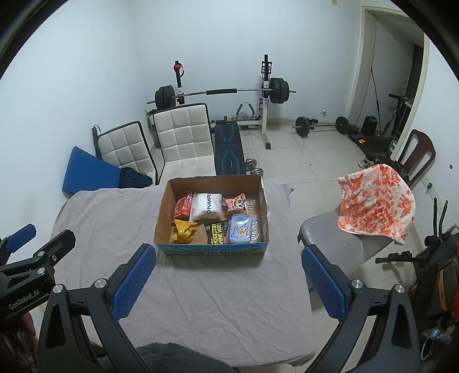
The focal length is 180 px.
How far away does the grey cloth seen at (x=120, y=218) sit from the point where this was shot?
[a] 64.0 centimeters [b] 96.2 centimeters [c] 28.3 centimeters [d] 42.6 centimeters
[a]
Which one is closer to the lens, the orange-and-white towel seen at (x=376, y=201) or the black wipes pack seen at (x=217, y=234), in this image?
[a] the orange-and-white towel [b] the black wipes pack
[b]
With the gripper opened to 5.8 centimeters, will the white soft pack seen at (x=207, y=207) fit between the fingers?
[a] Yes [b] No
[b]
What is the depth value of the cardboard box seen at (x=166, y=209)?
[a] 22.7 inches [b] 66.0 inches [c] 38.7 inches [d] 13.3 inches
[a]
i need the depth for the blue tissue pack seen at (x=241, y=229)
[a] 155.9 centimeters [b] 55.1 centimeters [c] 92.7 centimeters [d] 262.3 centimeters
[b]
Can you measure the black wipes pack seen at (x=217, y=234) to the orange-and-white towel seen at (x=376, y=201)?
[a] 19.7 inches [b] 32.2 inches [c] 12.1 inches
[b]
